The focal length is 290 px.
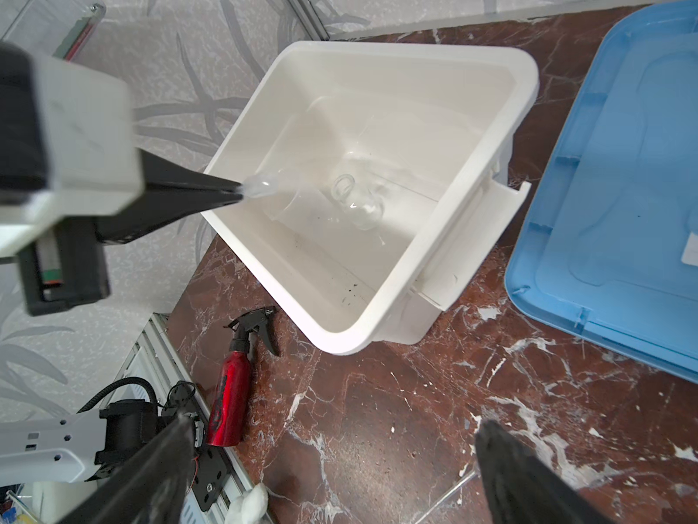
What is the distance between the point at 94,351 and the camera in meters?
0.602

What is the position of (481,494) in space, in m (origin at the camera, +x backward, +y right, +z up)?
(-0.277, 0.120, -0.199)

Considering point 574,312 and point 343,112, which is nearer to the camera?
point 574,312

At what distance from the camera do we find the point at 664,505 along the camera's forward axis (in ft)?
0.747

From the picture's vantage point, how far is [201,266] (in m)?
0.627

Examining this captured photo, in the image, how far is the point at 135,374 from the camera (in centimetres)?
61.6

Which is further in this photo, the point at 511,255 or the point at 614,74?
the point at 614,74

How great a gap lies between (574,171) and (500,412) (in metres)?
0.241

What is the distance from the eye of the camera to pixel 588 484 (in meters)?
0.248

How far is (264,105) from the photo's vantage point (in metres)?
0.395

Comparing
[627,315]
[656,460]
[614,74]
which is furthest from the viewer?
[614,74]

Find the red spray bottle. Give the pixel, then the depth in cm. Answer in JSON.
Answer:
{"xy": [230, 398], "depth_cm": 40.9}

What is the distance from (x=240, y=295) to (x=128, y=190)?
1.577 feet

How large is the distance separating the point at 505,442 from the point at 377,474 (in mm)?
297

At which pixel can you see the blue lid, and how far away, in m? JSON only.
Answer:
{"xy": [648, 181], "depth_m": 0.292}

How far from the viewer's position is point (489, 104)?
24.4cm

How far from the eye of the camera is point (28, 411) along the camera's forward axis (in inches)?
21.82

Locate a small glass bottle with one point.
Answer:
(357, 202)

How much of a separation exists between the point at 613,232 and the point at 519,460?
30.3 centimetres

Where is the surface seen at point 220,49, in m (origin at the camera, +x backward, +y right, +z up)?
(-0.580, -0.260, 0.400)
